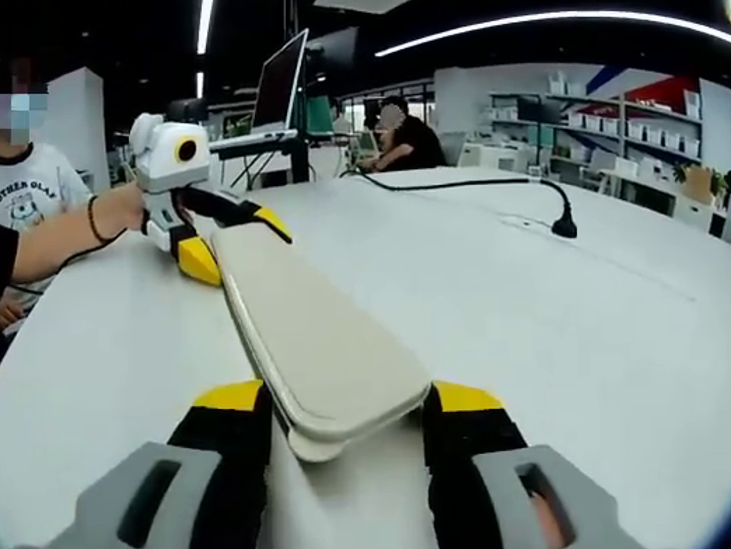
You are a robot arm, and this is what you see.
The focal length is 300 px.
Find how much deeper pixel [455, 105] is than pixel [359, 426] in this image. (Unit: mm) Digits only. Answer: 4669
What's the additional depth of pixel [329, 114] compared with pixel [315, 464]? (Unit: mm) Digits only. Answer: 1506
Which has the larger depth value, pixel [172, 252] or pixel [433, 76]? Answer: pixel [433, 76]
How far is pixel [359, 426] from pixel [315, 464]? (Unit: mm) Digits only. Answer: 30
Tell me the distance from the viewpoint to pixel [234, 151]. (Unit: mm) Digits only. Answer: 545
